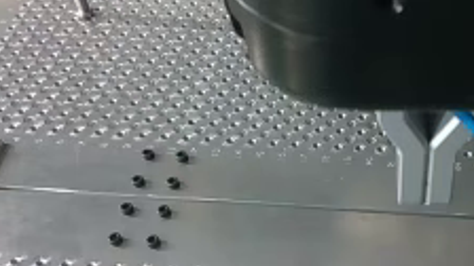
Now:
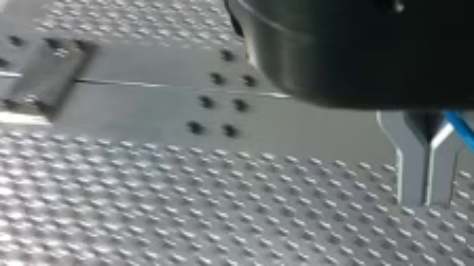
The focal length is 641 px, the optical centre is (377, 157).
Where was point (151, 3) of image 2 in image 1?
[65, 95]
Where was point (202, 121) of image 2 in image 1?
[124, 231]
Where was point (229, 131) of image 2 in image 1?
[155, 243]
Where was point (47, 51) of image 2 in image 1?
out of view
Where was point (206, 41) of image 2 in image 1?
[126, 138]
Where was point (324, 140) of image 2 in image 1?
[256, 249]
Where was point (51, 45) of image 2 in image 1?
out of view
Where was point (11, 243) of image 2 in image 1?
out of view
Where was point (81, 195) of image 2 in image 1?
out of view
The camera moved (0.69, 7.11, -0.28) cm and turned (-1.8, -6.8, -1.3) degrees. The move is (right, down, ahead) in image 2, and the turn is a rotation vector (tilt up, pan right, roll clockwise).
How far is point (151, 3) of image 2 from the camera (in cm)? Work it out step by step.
In image 1: (65, 95)
Lens distortion: small
With the camera's turn undone = (65, 95) rotated by (1.8, 6.8, 1.3) degrees = (155, 72)
Shift in y = 72 - 3 = 69 px
Pixels from centre = 72 - 157 = -85 px
Depth = (focal length * move down - pixels from centre * move ahead) / shift = (641 * 7.11 - (-85) * (-0.28)) / 69 = (4557.51 - 23.8) / 69 = 4533.71 / 69 = 65.7 cm
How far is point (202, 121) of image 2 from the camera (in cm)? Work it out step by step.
In image 1: (124, 231)
Lens distortion: small
With the camera's turn undone = (124, 231) rotated by (1.8, 6.8, 1.3) degrees = (208, 204)
Shift in y = 204 - 121 = 83 px
Pixels from centre = 204 - 157 = 47 px
Depth = (focal length * move down - pixels from centre * move ahead) / shift = (641 * 7.11 - 47 * (-0.28)) / 83 = (4557.51 - (-13.16)) / 83 = 4570.67 / 83 = 55.1 cm
